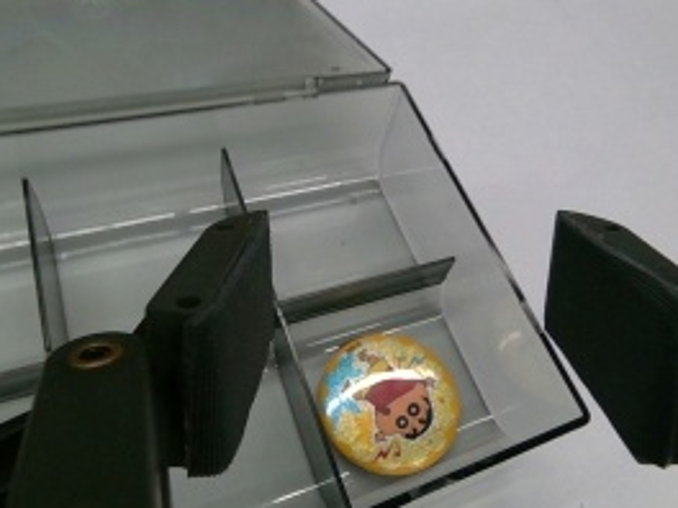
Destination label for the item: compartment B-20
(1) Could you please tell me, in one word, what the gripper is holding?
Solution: Nothing
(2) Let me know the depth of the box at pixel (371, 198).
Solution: around 0.212 m
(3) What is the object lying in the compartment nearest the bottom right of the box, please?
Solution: A round yellow cartoon badge
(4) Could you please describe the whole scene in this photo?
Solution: A clear, smoky-tinted plastic box with dividers sits open on a plain pale surface. A round yellow badge with a cartoon face lies in one of its compartments, and the two dark jaws of a gripper are in view on either side.
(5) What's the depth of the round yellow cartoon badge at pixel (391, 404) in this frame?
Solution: around 0.164 m
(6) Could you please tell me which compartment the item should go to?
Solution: Compartment B-20
